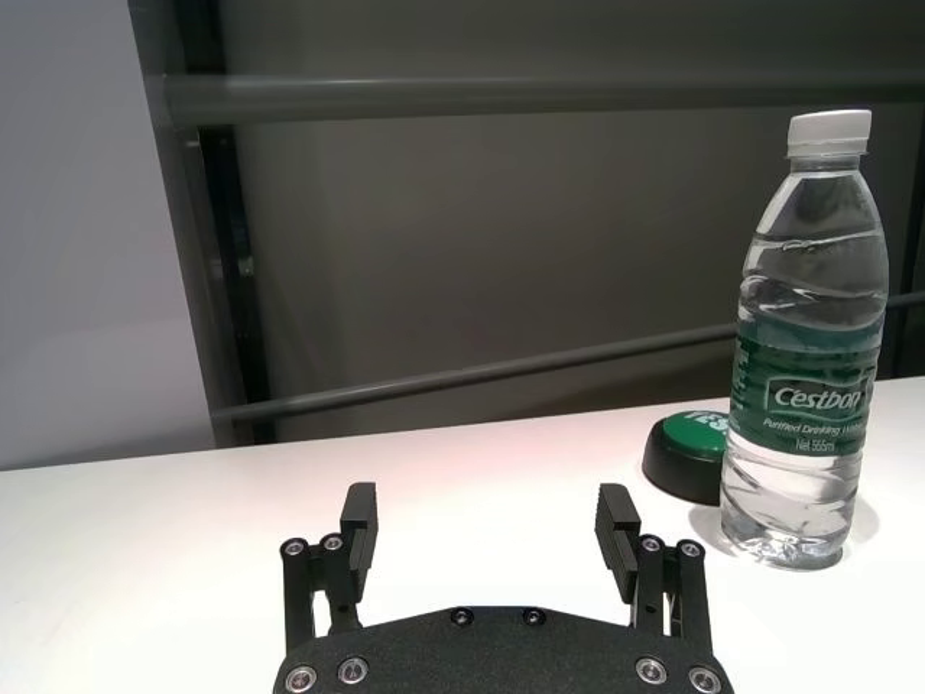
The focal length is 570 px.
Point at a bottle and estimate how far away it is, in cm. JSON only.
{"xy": [814, 273], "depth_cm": 24.7}
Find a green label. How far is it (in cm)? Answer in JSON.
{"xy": [801, 404], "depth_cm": 26.0}
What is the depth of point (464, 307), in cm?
91.8
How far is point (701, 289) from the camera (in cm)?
101.2
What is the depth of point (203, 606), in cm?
29.2
